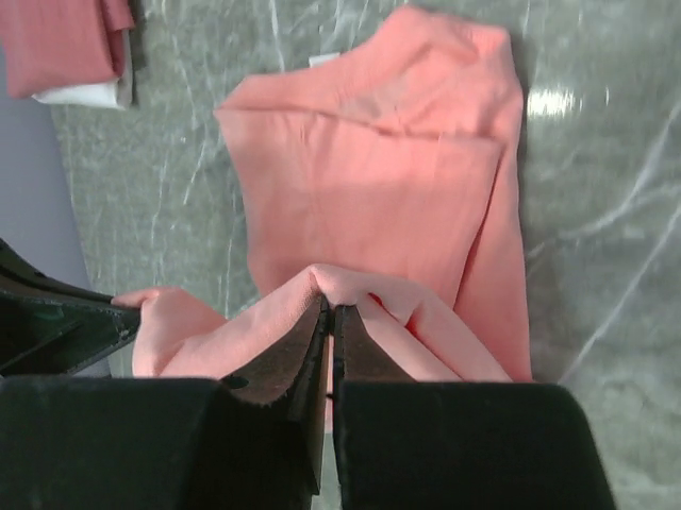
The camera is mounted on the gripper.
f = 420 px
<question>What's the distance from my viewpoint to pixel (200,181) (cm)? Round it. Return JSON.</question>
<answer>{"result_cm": 41}</answer>
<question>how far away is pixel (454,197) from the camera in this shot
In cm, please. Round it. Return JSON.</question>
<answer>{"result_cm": 24}</answer>
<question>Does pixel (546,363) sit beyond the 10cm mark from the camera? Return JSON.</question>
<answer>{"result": true}</answer>
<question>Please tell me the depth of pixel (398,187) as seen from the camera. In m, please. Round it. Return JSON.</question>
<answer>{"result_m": 0.27}</answer>
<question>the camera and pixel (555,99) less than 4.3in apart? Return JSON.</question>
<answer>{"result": false}</answer>
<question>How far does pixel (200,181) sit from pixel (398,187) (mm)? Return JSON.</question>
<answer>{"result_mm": 229}</answer>
